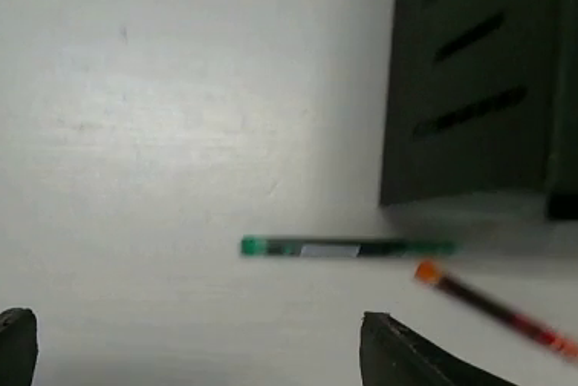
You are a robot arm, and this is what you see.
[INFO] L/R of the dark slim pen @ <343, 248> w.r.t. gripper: Right.
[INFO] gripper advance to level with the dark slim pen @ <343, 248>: 11.8cm.
